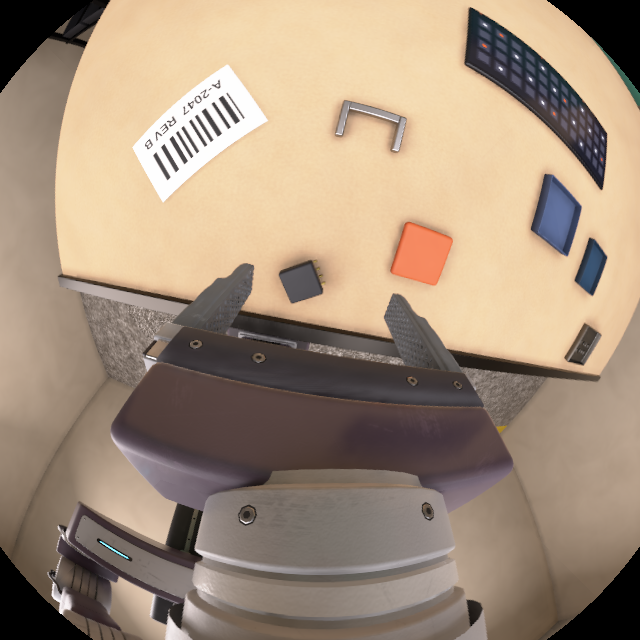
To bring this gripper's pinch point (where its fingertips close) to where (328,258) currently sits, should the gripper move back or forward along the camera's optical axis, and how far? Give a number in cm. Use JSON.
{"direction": "forward", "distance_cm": 14.8}

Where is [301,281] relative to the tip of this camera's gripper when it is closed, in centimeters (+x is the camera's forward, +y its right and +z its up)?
(13.7, -2.7, 3.1)

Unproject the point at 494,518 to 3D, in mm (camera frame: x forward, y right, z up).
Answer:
(1152, 1564, -1779)

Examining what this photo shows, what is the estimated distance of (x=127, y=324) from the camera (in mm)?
1329

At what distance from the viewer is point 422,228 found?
292 millimetres

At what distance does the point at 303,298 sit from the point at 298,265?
0.157 ft

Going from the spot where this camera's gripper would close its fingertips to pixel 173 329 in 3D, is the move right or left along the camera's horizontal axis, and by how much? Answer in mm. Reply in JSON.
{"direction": "left", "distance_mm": 61}

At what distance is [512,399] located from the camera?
5.638 feet

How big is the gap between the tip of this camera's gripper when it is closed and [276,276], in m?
0.18

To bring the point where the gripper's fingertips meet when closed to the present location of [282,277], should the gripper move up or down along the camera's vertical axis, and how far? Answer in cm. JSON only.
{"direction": "up", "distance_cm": 3.6}

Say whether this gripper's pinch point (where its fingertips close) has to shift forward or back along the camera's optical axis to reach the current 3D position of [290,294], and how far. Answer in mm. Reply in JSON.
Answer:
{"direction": "forward", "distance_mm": 147}

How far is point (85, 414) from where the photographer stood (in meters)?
1.23

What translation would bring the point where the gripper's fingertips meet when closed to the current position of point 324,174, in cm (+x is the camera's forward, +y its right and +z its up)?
(8.8, 0.4, 17.0)

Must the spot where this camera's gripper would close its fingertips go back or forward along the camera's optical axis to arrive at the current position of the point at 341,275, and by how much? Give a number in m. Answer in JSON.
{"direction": "forward", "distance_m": 0.161}

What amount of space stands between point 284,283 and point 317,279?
0.05m

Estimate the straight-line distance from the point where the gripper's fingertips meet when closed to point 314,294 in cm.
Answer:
14.7

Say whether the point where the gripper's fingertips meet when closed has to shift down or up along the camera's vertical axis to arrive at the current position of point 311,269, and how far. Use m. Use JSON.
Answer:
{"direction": "up", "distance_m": 0.046}

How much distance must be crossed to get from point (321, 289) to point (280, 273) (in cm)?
6.1

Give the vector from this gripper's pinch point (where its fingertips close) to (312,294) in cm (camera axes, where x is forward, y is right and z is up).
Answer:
(14.7, -1.2, 1.4)

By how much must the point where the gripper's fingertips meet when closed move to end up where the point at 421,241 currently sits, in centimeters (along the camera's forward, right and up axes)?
(11.6, 14.2, 8.9)
